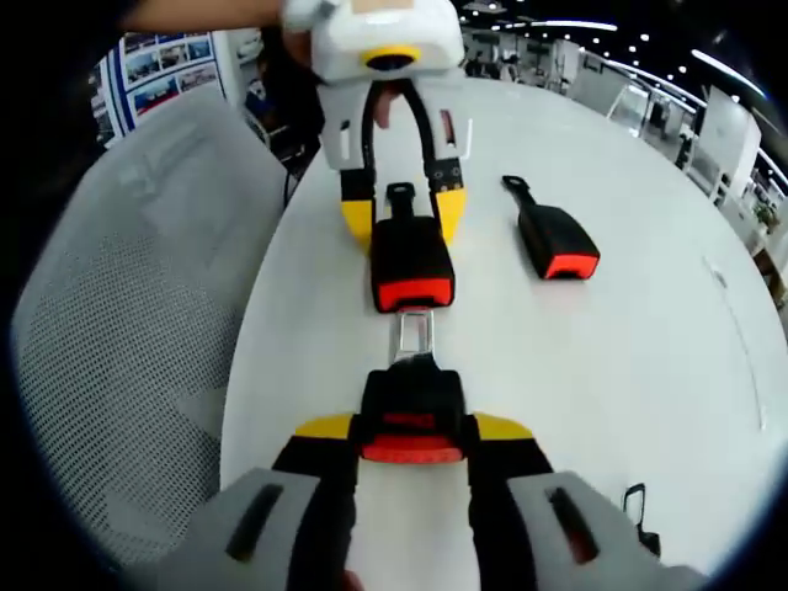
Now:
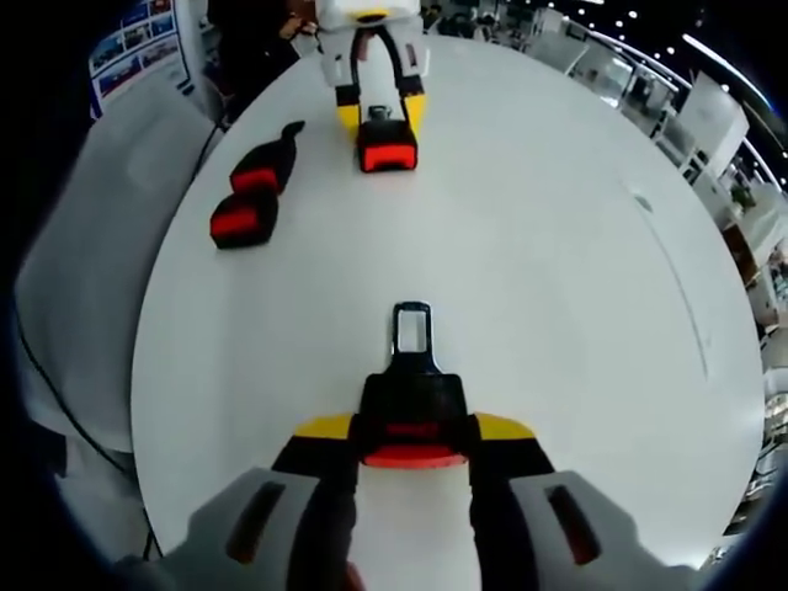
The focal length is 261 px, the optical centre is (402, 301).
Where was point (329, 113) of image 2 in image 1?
hidden
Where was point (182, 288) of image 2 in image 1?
hidden
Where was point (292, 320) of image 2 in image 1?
hidden
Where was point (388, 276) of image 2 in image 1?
[596, 430]
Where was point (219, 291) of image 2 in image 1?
hidden
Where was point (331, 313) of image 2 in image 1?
hidden
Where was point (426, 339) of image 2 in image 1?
moved
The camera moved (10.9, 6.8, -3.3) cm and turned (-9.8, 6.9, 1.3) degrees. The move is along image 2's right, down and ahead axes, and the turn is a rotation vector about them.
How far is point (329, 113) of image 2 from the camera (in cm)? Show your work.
Match in image 1: hidden, so can't triangulate
Estimated depth ≈ 27.1 cm
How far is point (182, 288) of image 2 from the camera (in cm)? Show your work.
Match in image 1: hidden, so can't triangulate
Estimated depth ≈ 15.6 cm
